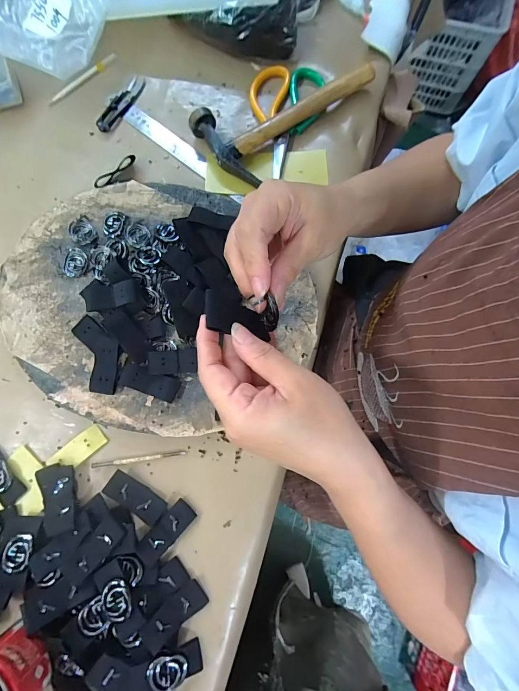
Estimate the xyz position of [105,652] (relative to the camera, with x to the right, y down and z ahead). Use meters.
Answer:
(-0.135, 0.269, 0.290)

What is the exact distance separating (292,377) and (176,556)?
251 mm

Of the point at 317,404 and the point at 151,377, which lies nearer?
the point at 317,404

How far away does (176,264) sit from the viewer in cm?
37.0

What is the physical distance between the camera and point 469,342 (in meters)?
0.222

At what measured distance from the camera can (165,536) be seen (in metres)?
0.327

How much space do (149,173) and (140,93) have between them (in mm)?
134

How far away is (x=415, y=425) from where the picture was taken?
10.53 inches

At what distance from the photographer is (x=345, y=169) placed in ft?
1.440

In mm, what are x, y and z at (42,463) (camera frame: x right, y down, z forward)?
(-229, 125, 348)

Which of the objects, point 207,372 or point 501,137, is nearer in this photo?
point 207,372

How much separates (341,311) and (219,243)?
183mm

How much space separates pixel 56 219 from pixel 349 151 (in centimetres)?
38.5

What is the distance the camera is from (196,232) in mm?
377

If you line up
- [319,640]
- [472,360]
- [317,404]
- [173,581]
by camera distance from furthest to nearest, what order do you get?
[319,640]
[173,581]
[472,360]
[317,404]

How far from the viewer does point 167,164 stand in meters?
0.438

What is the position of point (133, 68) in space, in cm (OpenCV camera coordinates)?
(-19.2, -42.0, 49.7)

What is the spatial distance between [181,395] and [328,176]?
0.336 meters

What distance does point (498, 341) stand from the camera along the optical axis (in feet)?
0.664

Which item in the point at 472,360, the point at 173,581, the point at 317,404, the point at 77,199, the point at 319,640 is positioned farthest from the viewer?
the point at 319,640

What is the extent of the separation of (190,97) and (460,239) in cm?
42.3

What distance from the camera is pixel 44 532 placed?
32.0cm

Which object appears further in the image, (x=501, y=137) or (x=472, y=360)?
(x=501, y=137)
